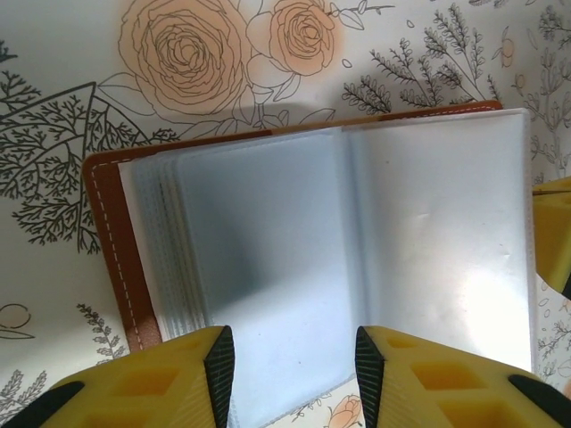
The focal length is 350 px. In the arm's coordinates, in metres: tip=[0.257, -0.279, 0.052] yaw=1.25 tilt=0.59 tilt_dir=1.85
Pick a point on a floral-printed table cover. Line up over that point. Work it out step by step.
Floral-printed table cover: pixel (103, 75)
Where the gripper would land: (260, 311)
Gap right in the image: about -0.040 m
Gap up in the image: about 0.074 m
Image right, in the arm's axes = (cos(yaw), sin(yaw)) = (cos(1.25), sin(1.25)) = (0.315, 0.949)
Image up, in the arm's axes = (-sin(yaw), cos(yaw)) = (-0.949, 0.315)
Move = gap right * image right + gap up * image up = -0.040 * (0.315, 0.949) + 0.074 * (-0.949, 0.315) = (-0.083, -0.015) m
New position = tip + move = (0.257, -0.279) + (-0.083, -0.015) = (0.174, -0.294) m
Length of the move = sqrt((-0.083)^2 + (-0.015)^2) = 0.084 m
Lined up before the move (within 0.02 m)? 0.084 >= 0.02, so no
